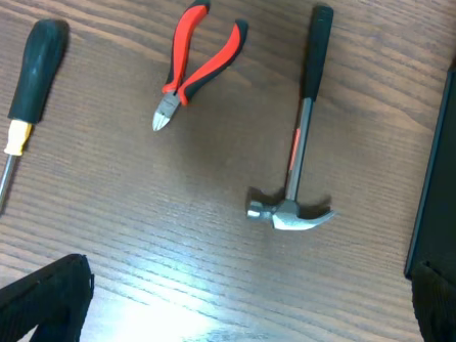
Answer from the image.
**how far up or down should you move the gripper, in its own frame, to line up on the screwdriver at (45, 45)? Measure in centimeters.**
up by 4.1

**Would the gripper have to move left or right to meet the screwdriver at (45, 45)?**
left

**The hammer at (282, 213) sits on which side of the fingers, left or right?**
right

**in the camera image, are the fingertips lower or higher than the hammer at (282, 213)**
Lower.

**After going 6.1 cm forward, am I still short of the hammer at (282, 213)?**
Yes.

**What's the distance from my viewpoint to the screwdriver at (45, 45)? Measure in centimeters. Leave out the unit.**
23.5

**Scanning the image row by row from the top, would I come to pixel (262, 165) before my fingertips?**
Yes.

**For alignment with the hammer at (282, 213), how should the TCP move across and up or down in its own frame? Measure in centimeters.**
right by 2.2, then down by 7.3

